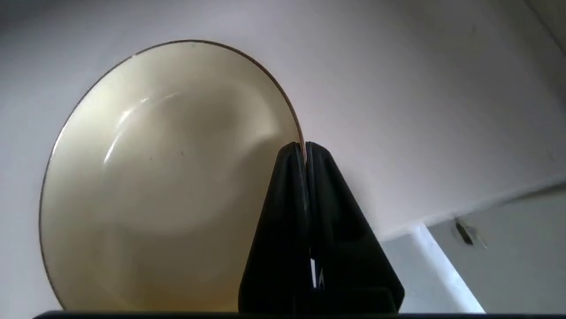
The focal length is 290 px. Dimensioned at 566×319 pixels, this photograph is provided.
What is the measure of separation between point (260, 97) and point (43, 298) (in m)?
0.204

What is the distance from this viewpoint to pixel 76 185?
0.165 metres

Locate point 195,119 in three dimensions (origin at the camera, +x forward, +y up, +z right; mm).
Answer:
(170, 23, -51)

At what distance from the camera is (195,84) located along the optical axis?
6.67 inches

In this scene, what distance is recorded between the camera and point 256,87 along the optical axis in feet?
0.513

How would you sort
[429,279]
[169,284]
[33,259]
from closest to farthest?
[169,284] → [33,259] → [429,279]

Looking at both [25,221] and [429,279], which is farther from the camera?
[429,279]

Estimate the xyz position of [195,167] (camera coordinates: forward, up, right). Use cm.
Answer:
(16.7, -0.5, -5.0)

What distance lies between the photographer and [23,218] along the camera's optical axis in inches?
8.69

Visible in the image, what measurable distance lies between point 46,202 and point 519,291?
342 millimetres

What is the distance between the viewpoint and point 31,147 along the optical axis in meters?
0.238

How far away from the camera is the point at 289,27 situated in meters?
0.220

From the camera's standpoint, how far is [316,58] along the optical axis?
0.208 m

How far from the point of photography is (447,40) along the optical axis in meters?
0.187

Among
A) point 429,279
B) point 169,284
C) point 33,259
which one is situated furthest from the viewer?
point 429,279

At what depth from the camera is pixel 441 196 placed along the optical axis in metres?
0.166

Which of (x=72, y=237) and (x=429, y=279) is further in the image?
(x=429, y=279)

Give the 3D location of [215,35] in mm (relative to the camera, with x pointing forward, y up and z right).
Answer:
(233, 99, -53)

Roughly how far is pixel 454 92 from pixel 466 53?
2.7cm

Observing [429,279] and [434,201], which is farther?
[429,279]

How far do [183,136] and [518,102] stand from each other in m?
0.195

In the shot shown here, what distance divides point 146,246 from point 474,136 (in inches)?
7.76

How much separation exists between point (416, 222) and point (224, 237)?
0.109 metres
